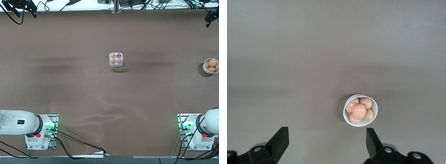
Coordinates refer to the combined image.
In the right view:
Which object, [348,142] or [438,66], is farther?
[348,142]

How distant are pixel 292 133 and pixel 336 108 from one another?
20.0 centimetres

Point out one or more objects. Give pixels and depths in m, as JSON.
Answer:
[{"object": "topmost egg", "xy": [358, 111], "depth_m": 0.418}, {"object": "bowl", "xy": [347, 119], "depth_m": 0.467}]

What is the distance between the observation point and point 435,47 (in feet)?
1.47

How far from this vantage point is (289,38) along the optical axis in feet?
1.32

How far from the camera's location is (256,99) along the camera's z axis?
0.45 m

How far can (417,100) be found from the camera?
20.16 inches

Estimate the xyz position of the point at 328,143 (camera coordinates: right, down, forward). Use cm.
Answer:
(-3.8, 25.0, 54.0)

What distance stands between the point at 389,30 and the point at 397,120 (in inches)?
13.68

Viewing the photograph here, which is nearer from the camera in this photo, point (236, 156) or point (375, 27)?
point (236, 156)

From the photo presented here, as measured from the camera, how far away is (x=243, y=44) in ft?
1.29

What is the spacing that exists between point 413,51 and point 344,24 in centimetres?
25.0

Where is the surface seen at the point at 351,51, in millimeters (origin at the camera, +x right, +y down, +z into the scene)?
(47, -101, 430)

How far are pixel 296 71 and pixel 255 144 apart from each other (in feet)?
1.13

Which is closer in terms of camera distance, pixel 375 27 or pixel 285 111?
pixel 375 27

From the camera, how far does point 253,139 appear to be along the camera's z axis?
50.4 centimetres

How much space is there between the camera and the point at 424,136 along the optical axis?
0.57m

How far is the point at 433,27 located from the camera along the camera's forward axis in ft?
1.41
